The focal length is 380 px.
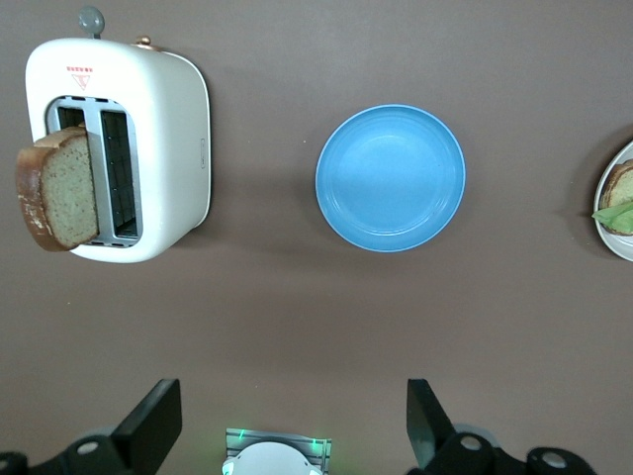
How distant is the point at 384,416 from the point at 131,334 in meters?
0.459

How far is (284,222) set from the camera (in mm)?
561

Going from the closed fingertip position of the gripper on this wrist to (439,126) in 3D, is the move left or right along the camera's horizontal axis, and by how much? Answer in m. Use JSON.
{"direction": "right", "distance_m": 0.162}

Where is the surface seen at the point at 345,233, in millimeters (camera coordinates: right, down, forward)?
(36, -13, 541)

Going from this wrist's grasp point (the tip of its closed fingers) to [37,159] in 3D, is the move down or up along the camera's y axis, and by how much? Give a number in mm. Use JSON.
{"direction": "up", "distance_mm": 131}

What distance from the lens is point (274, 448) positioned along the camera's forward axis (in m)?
0.685

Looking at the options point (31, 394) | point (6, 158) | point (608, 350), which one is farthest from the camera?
point (31, 394)

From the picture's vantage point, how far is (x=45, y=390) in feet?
2.268

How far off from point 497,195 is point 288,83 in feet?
1.065

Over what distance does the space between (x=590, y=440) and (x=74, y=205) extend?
87.1 centimetres

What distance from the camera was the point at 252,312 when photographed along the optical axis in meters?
0.615

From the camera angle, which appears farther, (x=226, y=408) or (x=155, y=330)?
(x=226, y=408)

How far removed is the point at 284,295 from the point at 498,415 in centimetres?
43.2

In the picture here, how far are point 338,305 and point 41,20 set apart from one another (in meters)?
0.554

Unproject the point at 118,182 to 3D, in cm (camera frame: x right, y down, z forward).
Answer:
(-21.3, -6.3, 40.2)

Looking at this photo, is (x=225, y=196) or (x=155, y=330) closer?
(x=225, y=196)

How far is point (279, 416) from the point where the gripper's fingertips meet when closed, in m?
0.583

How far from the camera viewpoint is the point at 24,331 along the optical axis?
649 millimetres

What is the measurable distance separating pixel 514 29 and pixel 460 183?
0.638 ft

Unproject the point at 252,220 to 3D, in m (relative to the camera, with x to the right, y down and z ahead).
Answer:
(-0.098, -0.032, 0.563)

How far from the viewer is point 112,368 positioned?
668 mm

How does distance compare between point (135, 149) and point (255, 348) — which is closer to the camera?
point (135, 149)

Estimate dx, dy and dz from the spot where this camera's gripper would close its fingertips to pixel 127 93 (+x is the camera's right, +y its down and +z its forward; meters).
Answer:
(-0.170, -0.201, 0.191)

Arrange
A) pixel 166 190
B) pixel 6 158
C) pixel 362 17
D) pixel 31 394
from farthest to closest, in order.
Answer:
pixel 31 394 > pixel 6 158 > pixel 362 17 > pixel 166 190

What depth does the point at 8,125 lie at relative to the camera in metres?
0.533

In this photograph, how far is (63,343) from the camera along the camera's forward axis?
25.75 inches

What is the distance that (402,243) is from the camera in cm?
54.6
